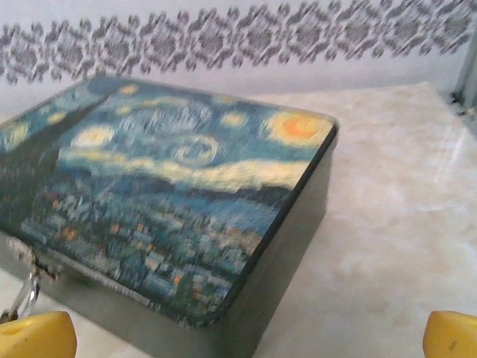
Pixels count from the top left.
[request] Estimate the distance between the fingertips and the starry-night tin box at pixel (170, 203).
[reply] My estimate: 11.7 centimeters.
